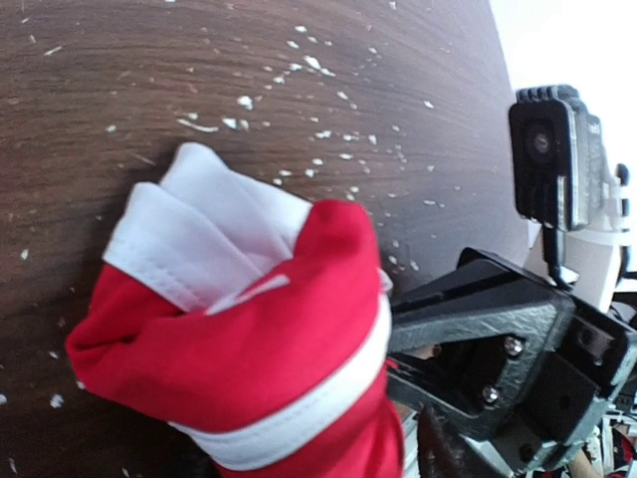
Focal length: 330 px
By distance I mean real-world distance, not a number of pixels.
The spot at pixel column 510, row 45 and the spot at pixel column 123, row 352: distance?
=> 67.9 cm
From this vantage point, how far off is the spot at pixel column 123, row 352?
=> 5.6 cm
Compare the depth of the spot at pixel column 121, row 133 and the spot at pixel column 510, row 45. Which is farther?
=> The spot at pixel column 510, row 45
